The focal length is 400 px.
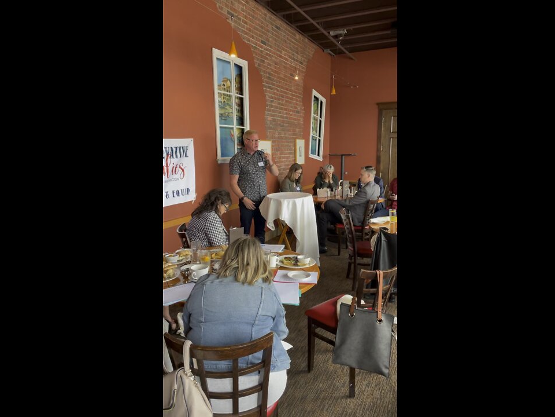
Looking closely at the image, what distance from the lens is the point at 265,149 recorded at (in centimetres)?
597

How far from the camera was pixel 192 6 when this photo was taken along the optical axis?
4279mm

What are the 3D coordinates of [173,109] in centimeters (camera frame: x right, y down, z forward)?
(-107, -101, 408)

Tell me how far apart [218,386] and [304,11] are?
5.67 metres

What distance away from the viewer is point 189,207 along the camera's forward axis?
454 cm

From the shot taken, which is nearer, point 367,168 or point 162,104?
point 162,104

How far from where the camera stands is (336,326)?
2506 millimetres

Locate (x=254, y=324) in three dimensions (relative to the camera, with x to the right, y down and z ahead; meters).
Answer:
(-0.10, 0.52, 1.78)

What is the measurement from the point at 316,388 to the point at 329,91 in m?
7.24

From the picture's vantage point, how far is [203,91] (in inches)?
179

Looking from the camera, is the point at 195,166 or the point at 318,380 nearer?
the point at 318,380

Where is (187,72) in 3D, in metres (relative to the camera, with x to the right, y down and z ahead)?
(-0.96, -1.46, 4.26)

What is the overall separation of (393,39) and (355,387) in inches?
269

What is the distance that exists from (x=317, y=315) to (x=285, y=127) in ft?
15.0

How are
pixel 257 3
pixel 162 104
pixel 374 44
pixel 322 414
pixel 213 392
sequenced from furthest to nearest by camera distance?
1. pixel 374 44
2. pixel 257 3
3. pixel 322 414
4. pixel 213 392
5. pixel 162 104

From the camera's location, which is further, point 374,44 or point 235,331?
point 374,44

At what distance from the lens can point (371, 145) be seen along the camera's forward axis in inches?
338

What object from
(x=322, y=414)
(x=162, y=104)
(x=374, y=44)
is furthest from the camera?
(x=374, y=44)

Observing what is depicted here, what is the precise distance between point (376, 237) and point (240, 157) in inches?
87.3

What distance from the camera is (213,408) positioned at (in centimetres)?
172

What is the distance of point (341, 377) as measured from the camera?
2.63 meters

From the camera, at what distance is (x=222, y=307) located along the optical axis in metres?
1.76

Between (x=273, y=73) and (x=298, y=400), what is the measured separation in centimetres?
500
